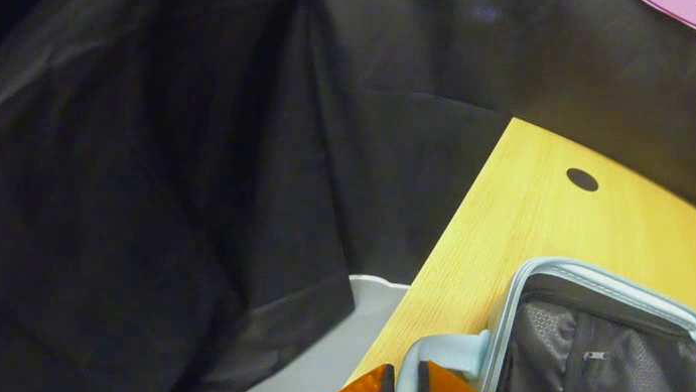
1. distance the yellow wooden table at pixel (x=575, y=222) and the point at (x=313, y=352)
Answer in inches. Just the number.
30.8
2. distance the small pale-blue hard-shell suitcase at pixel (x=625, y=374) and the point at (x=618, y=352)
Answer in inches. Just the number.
0.9
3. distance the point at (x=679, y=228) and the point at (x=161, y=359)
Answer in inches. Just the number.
38.1
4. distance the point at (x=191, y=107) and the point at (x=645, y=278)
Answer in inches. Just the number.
24.5
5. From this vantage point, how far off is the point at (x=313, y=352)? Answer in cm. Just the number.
81.0
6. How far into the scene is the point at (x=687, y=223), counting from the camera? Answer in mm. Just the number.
298
